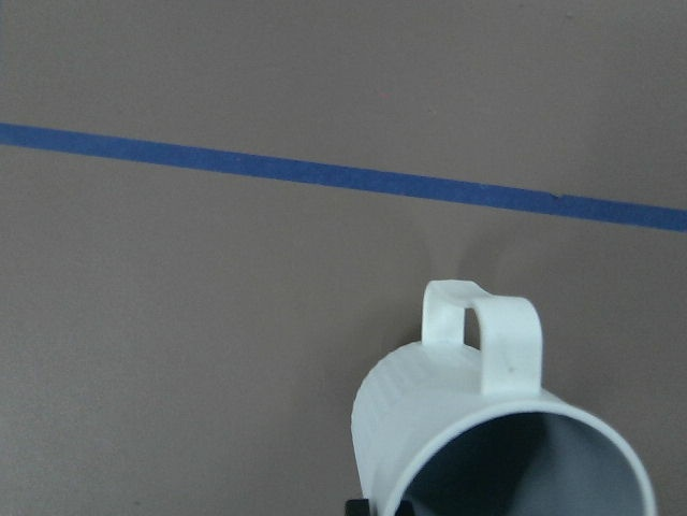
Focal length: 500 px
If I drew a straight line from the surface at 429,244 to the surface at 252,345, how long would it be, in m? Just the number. 0.099
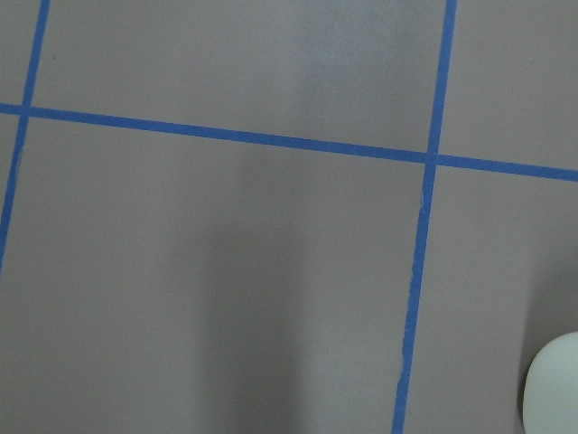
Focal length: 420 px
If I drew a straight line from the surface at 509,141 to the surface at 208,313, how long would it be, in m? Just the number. 0.320
